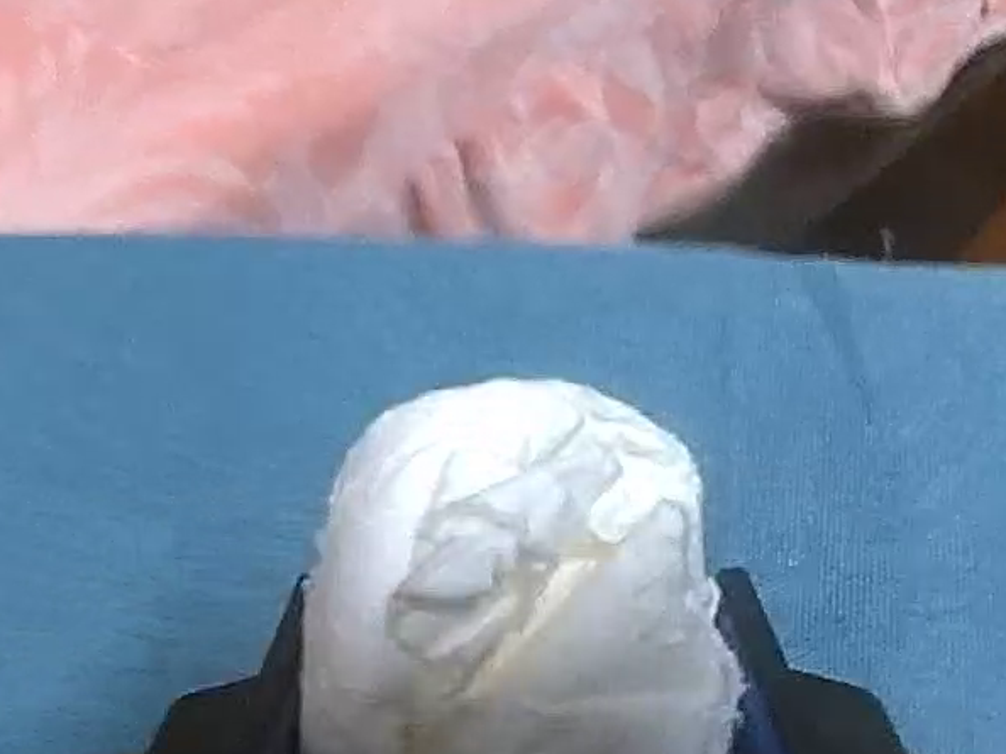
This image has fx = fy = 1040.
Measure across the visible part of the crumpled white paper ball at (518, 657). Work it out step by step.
Physical span ~ 4.1 cm
Edge pixels: (302, 652), (737, 663)
Span in pixels = sqrt((737 - 302)**2 + (663 - 652)**2) = 435 px
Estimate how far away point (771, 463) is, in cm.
17.4
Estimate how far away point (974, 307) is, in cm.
19.3
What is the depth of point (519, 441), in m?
0.098
